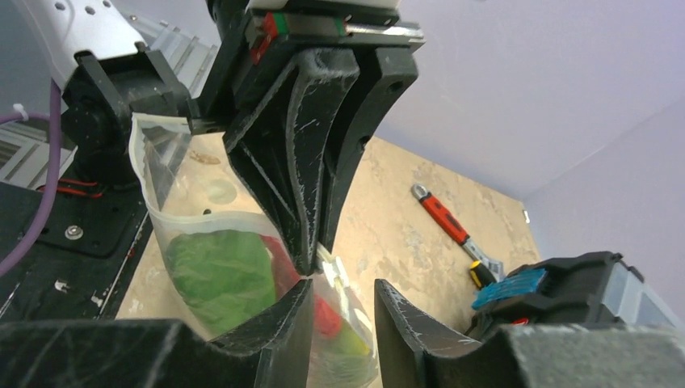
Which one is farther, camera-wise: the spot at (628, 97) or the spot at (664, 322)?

spot at (628, 97)

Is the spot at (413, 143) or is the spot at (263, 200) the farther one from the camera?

spot at (413, 143)

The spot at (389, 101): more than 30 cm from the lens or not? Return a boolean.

False

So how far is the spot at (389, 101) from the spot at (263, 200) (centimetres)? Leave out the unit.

8.5

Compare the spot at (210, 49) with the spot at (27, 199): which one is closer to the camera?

spot at (27, 199)

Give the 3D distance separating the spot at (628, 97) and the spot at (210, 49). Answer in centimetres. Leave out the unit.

74.5

